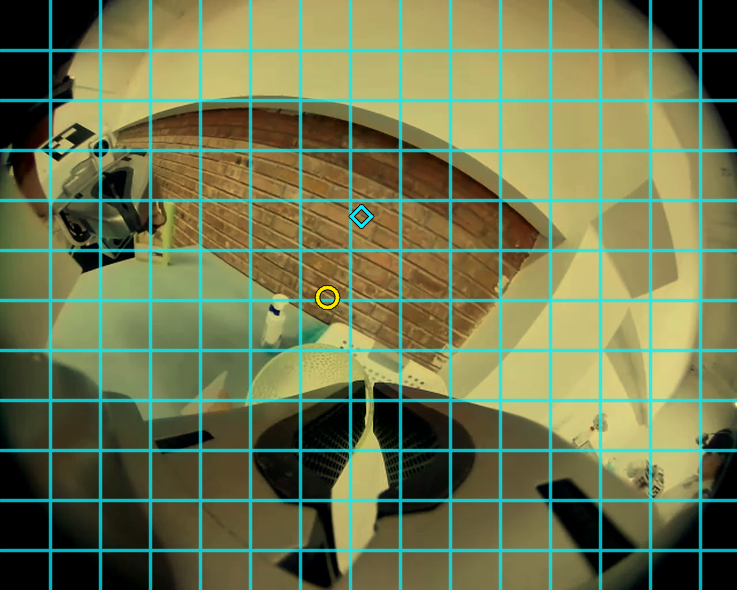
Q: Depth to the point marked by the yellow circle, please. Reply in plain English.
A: Somewhere near 25.1 inches.
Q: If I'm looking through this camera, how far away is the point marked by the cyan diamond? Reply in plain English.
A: Roughly 20.6 inches from the viewpoint.
